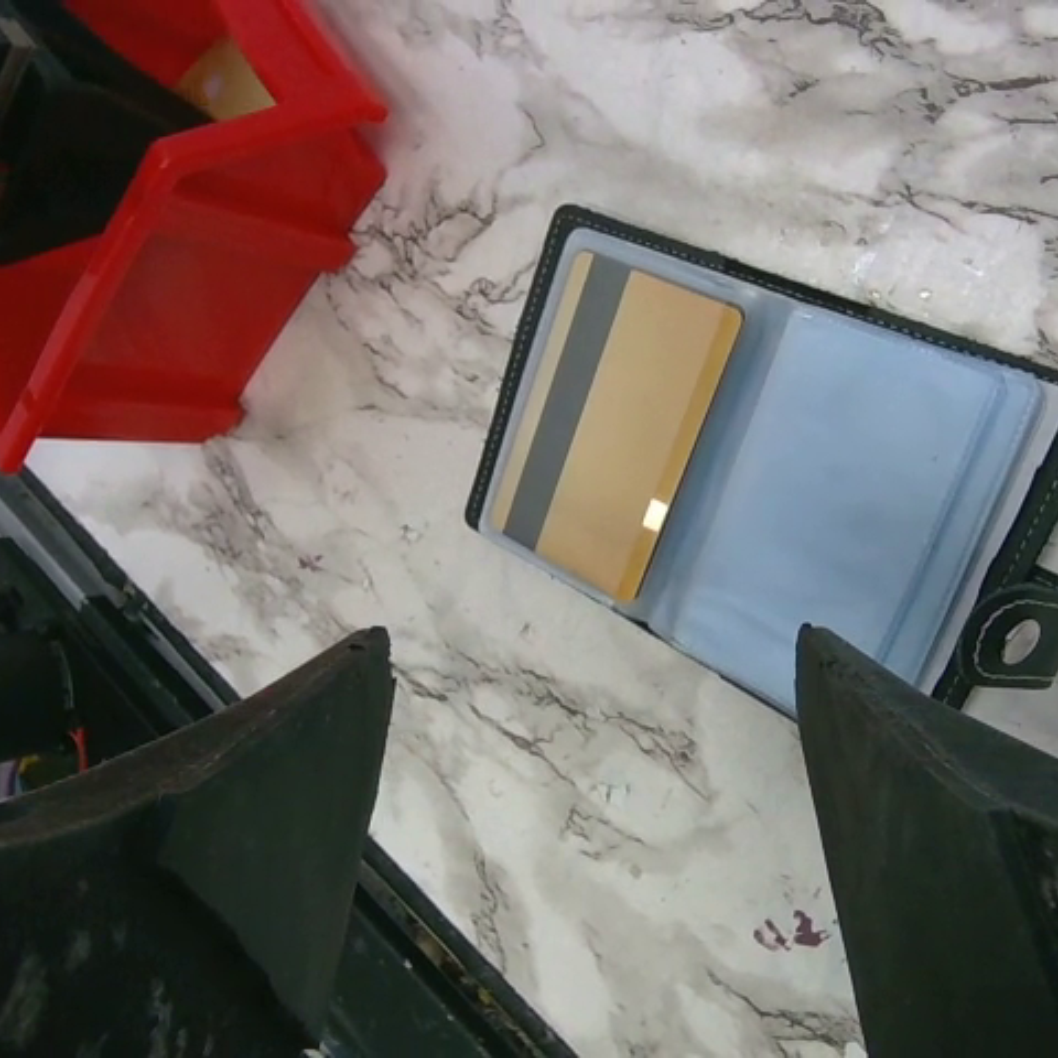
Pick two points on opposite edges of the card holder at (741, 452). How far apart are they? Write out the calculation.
Real span ≈ 10.1 cm
Opposite edges: (731, 680), (859, 305)
Span in pixels = √((859 - 731)² + (680 - 305)²) = 396 px
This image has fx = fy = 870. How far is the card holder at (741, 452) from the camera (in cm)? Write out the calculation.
Depth = focal length · real span / span in pixels = 870 · 10.1 / 396 = 22.2 cm
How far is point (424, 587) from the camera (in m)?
0.303
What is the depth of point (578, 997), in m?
0.277
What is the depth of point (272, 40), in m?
0.269
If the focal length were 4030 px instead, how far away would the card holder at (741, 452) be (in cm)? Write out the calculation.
Depth = focal length · real span / span in pixels = 4030 · 10.1 / 396 = 102.8 cm
